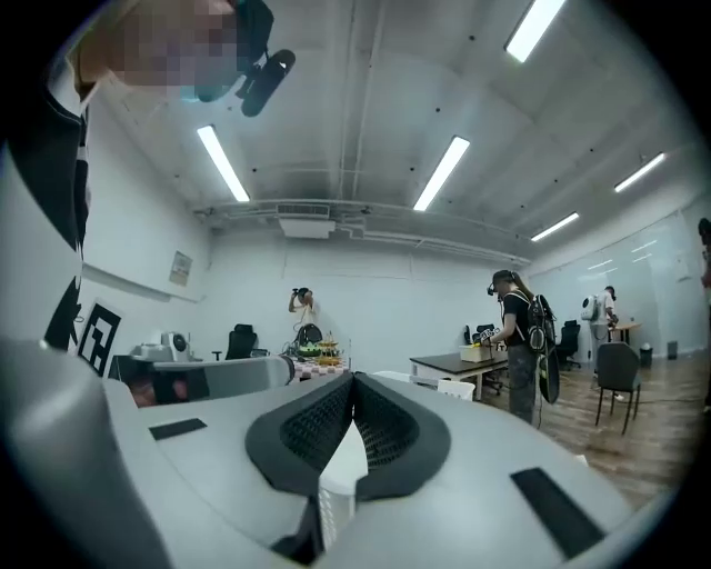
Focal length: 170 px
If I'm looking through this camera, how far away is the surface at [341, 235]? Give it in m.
about 3.361 m
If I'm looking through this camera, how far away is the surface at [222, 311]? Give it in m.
about 2.714 m
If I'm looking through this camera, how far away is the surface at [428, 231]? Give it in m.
about 3.411 m
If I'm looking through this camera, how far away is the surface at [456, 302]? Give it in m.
about 3.331 m
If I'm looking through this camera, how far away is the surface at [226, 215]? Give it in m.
about 2.435 m
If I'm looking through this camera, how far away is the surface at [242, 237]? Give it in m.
about 3.084 m
